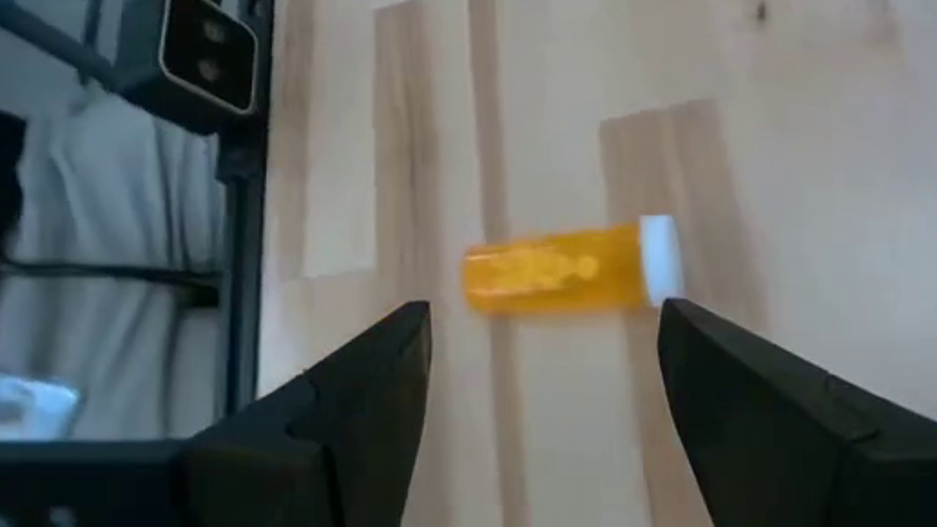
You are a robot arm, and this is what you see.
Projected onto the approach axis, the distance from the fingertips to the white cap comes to 0.062 meters.
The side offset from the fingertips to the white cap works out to 0.037 meters to the right.
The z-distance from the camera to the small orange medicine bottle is 0.174 meters.
